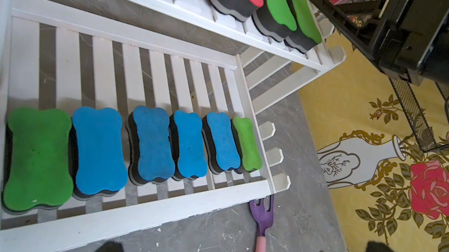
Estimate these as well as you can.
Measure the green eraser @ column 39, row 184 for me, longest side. Approx. 0.066 metres
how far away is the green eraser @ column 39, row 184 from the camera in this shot Approx. 0.176 metres
